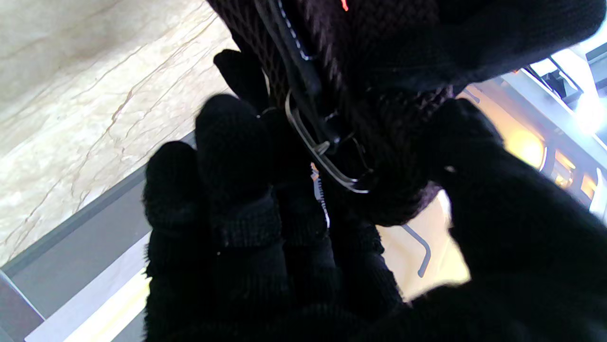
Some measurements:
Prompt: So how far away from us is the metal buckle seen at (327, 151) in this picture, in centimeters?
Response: approx. 9.4 cm

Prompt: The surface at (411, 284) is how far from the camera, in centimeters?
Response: approx. 43.9 cm

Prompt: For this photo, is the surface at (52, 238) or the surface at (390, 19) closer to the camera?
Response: the surface at (390, 19)

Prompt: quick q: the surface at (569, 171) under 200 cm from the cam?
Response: yes

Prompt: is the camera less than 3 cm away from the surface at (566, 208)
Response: no

